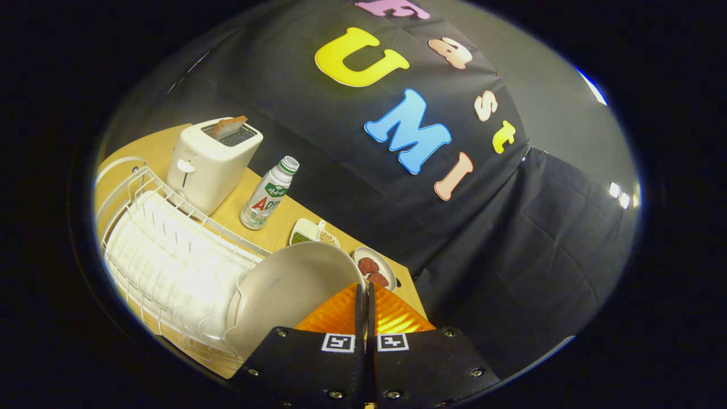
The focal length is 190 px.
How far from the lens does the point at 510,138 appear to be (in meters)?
0.833

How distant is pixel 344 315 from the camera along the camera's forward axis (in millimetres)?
93

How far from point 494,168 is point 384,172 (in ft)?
2.402

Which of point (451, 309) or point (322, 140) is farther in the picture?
point (451, 309)

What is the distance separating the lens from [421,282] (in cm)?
110.3

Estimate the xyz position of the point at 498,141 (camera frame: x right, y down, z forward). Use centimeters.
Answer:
(77.7, -48.3, 82.3)

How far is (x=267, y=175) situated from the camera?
0.996ft

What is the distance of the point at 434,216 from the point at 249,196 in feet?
2.933

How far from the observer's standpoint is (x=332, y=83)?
1.660 ft

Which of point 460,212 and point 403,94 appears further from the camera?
point 460,212

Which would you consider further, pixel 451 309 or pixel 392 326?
pixel 451 309

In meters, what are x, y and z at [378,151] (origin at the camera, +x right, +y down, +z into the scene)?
(0.046, -0.282, 0.716)

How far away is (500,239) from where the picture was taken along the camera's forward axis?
0.908m

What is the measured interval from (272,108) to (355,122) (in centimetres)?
31.7

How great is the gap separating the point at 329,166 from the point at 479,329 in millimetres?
1200

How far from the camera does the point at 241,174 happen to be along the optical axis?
1.239 feet

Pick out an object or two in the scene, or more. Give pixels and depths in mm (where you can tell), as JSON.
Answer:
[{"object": "small bottle", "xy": [267, 196], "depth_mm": 309}, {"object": "white wire dish rack", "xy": [170, 255]}, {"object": "wooden table", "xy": [284, 219], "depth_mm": 472}, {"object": "pale round plate", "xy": [292, 286]}, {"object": "white toaster", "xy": [213, 165], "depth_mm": 200}]

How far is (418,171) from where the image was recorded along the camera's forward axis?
0.818 meters
